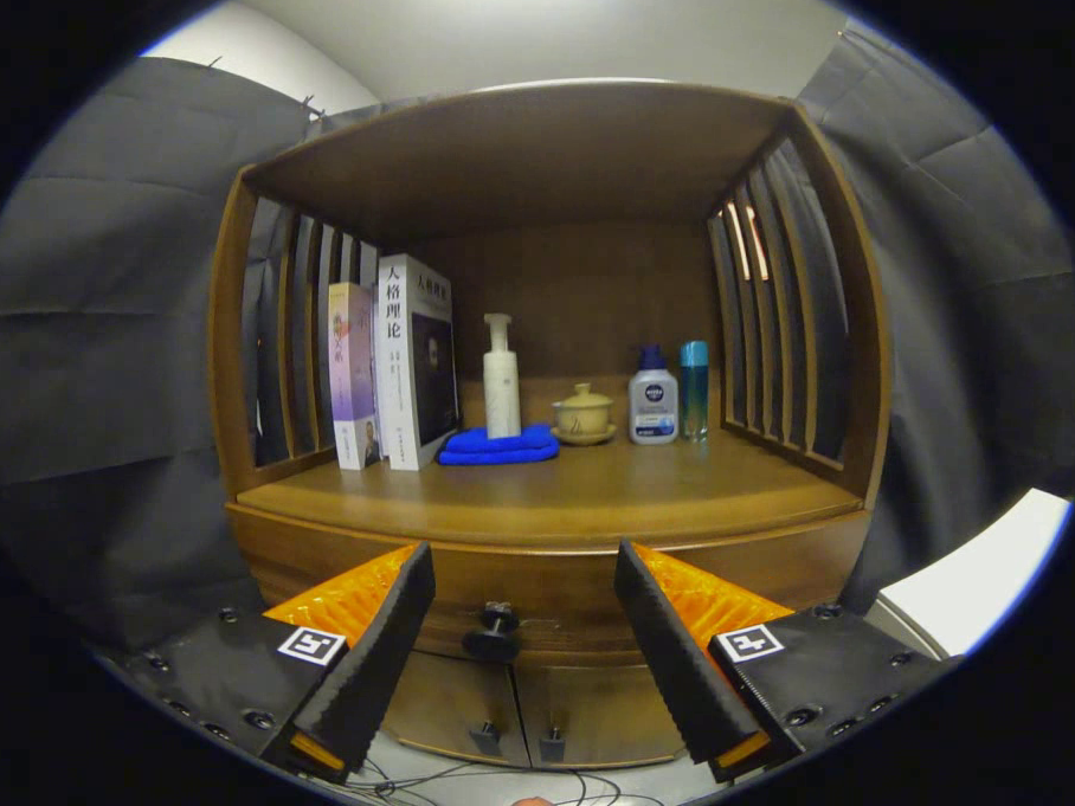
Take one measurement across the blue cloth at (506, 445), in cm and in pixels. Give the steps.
True size ≈ 12.7 cm
Edge pixels: (442, 449), (557, 442)
Size in the image = √((557 - 442)² + (449 - 442)²) = 115 px
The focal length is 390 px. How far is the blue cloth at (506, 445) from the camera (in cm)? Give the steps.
Depth = focal length × true size / size in the image = 390 × 12.7 / 115 = 43.1 cm
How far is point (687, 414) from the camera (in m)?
0.461
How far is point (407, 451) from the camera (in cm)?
39.3
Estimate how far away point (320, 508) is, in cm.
27.3
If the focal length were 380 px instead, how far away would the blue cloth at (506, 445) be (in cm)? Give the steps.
Depth = focal length × true size / size in the image = 380 × 12.7 / 115 = 42.0 cm
